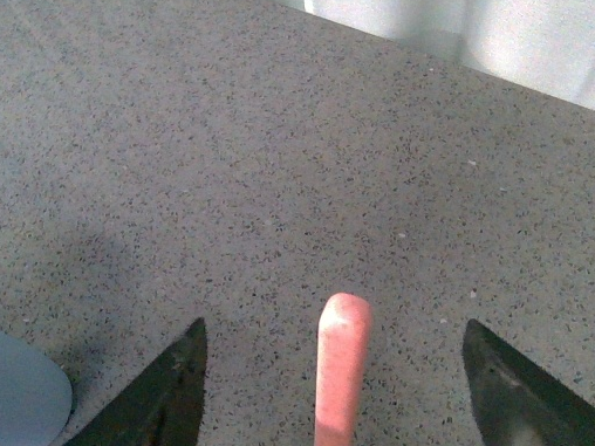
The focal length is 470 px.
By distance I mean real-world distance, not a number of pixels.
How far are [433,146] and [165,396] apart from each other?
0.926 ft

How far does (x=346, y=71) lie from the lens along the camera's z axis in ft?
1.177

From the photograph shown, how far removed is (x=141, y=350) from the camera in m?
0.286

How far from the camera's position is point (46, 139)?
375mm

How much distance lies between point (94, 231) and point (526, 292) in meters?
0.286

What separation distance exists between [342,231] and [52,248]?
20.7cm

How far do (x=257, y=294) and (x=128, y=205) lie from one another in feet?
0.398

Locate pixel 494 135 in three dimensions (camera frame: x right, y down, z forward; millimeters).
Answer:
(133, -59, 316)

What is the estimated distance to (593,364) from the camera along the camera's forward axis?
0.248 m

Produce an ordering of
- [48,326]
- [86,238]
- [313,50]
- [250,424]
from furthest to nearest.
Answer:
[313,50] → [86,238] → [48,326] → [250,424]

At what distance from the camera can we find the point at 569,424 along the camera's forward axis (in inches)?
2.71

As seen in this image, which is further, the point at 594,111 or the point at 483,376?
the point at 594,111

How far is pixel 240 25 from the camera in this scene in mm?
398

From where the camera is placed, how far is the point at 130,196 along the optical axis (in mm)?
338

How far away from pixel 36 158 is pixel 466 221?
0.327 m

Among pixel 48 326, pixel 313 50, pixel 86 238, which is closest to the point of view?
pixel 48 326

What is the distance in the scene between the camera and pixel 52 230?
0.335 m

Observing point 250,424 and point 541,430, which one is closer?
point 541,430

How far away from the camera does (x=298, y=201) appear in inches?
12.42

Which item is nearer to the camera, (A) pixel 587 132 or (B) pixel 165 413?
(B) pixel 165 413

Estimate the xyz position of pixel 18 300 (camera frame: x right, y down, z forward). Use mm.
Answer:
(-192, 53, 314)

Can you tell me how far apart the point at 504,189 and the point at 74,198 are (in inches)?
11.91

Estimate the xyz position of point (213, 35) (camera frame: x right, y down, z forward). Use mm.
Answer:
(-72, -160, 397)
